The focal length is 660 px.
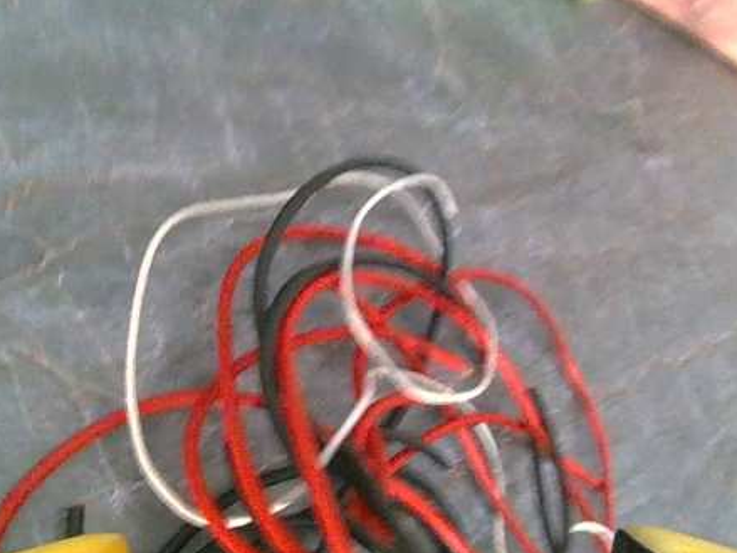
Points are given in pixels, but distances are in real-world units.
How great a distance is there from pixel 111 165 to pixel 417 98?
0.374 ft

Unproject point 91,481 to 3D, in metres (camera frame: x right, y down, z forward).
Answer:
(-0.058, 0.043, 0.134)

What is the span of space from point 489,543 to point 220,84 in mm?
153

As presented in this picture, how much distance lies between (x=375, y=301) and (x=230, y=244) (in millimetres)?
44

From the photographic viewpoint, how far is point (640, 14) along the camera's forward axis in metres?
0.37

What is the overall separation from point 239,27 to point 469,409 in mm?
132

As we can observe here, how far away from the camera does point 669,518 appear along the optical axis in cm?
25.0

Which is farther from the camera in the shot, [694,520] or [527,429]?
[694,520]

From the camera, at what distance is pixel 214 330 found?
161mm

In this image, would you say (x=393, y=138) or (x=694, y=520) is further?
(x=694, y=520)

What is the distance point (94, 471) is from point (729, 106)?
41.2 cm

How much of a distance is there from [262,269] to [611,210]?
194 millimetres

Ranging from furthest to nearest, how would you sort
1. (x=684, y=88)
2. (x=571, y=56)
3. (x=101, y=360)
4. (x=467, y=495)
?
1. (x=684, y=88)
2. (x=571, y=56)
3. (x=467, y=495)
4. (x=101, y=360)

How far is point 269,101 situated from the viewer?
0.635 feet

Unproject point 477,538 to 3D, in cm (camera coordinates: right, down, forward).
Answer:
(3.2, 7.8, 19.1)

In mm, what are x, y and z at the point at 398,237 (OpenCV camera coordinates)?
(9, -12, 208)

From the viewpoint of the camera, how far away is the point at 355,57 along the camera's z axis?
22.1cm

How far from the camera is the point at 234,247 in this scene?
0.17 m

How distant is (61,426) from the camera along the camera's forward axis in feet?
0.44

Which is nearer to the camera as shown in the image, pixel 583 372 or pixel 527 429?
pixel 527 429

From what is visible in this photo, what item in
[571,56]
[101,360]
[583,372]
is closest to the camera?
[101,360]

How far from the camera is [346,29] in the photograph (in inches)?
8.75

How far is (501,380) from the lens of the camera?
8.50 inches
